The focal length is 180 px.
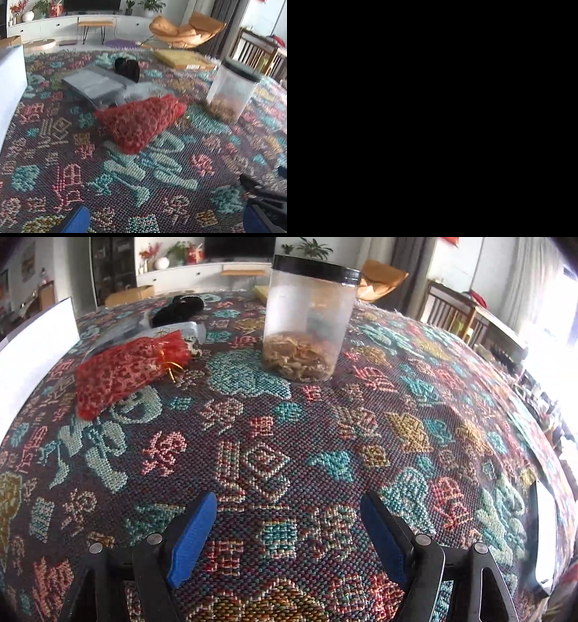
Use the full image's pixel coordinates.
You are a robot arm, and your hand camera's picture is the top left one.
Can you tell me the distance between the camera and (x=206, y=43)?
2561 mm

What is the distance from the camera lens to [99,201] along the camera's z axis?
0.595ft

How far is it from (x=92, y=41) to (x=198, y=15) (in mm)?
1512

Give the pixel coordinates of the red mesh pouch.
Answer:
(140, 122)

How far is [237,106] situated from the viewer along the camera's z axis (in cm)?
31.6

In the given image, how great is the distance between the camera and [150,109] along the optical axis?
0.26 metres

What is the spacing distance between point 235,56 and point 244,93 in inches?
95.91

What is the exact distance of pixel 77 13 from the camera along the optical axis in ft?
7.64

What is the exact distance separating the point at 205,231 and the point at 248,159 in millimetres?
165

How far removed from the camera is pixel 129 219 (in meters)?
0.17

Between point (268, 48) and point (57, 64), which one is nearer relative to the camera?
point (57, 64)

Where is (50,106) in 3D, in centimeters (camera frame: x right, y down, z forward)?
(-17.0, -2.6, 30.6)

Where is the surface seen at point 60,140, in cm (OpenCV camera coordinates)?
(-12.2, 3.0, 24.5)

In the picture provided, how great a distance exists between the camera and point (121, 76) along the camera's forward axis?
1.146 feet

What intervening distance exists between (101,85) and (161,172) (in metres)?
0.19

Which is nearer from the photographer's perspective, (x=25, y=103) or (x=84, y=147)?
(x=84, y=147)

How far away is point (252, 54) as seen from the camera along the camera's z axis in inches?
80.75

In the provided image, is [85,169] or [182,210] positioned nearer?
[182,210]
